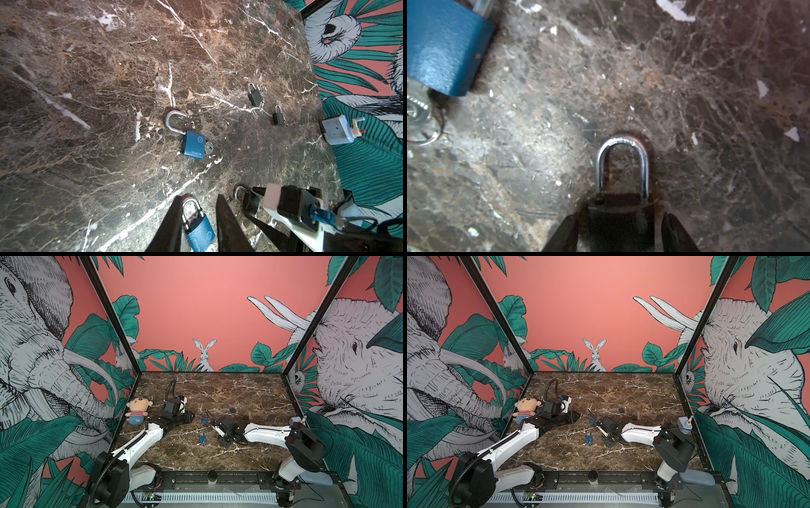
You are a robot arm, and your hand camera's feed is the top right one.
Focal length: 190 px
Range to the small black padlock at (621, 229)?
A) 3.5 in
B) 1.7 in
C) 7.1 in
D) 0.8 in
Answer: A) 3.5 in
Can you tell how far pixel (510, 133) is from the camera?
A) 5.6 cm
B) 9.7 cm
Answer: B) 9.7 cm
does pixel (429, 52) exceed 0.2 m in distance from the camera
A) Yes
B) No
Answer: B) No
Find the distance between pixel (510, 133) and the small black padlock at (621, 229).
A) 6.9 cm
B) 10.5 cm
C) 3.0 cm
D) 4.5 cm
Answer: A) 6.9 cm
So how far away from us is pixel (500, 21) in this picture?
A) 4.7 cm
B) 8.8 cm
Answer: B) 8.8 cm
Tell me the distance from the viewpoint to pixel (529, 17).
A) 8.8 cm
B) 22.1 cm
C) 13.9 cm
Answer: A) 8.8 cm
